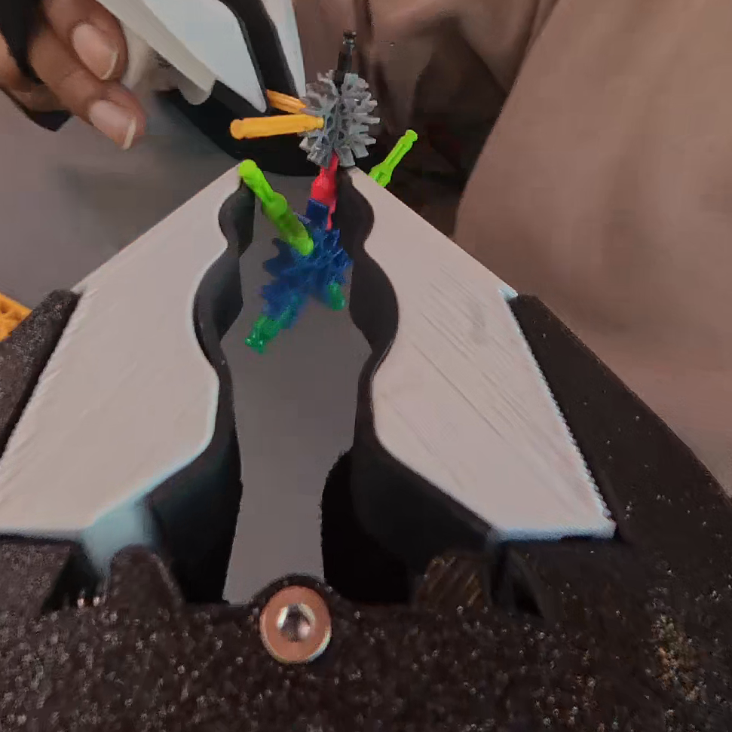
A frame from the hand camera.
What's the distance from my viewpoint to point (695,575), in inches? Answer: 2.7
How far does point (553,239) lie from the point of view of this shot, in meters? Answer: 0.300
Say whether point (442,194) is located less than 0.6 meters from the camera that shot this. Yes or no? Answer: Yes
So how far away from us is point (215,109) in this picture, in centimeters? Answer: 35.1
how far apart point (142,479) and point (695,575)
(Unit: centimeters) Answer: 5.7
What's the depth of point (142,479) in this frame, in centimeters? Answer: 7.0
